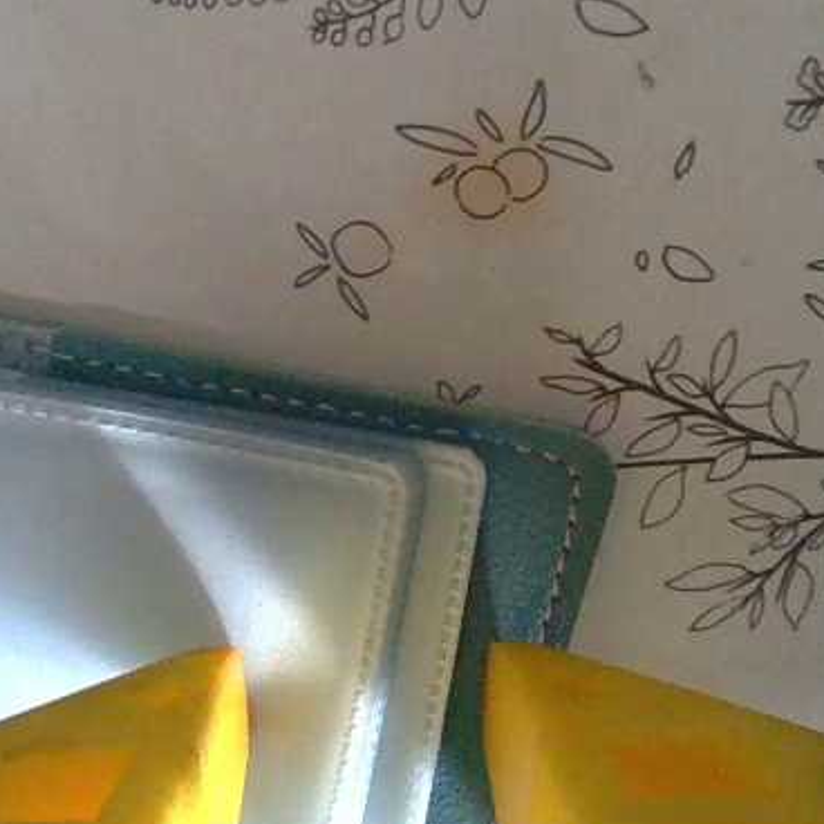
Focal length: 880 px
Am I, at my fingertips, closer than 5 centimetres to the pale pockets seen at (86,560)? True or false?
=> True.
